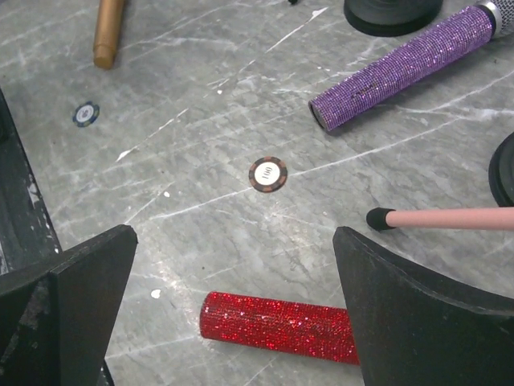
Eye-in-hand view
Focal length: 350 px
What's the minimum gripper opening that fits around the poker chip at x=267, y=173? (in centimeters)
3.9 centimeters.
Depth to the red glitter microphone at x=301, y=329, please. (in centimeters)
26.1 centimeters.
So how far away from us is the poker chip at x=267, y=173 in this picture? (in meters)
0.362 meters.
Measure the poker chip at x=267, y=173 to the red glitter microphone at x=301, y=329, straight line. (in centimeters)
16.0 centimeters.
